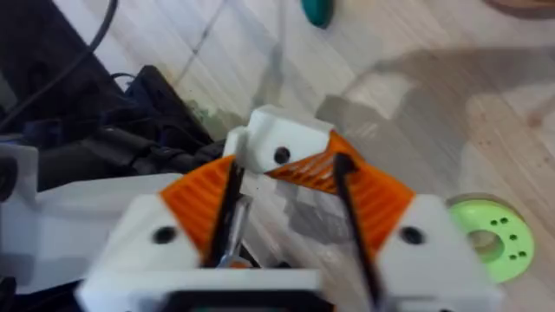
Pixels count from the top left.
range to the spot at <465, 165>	327 mm
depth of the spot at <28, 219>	151 mm
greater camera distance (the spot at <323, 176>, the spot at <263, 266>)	the spot at <263, 266>
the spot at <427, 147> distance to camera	337 mm
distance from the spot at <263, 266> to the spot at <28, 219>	344 mm
